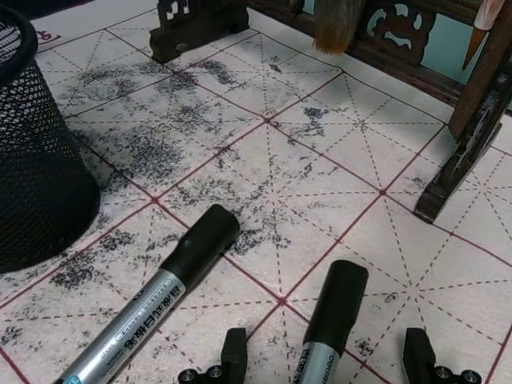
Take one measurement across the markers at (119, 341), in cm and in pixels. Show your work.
Actual span ≈ 1.7 cm
Edges: (104, 328), (132, 353)
Span in pixels = √((132 − 104)² + (353 − 328)²) = 38 px
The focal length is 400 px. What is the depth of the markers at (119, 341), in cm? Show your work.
Depth = focal length × actual span / span in pixels = 400 × 1.7 / 38 = 17.9 cm
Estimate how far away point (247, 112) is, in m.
0.30
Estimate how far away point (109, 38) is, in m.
0.35
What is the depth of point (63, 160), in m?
0.19
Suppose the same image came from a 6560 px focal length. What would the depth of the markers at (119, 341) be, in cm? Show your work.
Depth = focal length × actual span / span in pixels = 6560 × 1.7 / 38 = 293.5 cm
